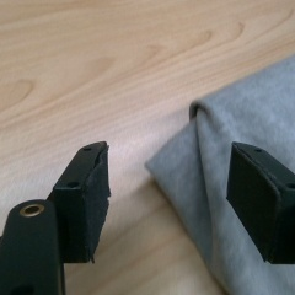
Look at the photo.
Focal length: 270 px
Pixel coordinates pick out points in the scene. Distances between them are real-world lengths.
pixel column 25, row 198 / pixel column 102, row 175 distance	5.2 centimeters
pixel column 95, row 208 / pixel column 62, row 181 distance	1.5 centimeters
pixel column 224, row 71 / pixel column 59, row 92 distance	11.1 centimeters
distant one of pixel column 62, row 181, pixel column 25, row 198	Pixel column 25, row 198
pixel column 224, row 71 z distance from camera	18.6 centimeters
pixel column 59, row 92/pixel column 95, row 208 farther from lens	Pixel column 59, row 92
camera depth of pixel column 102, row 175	9.2 centimeters
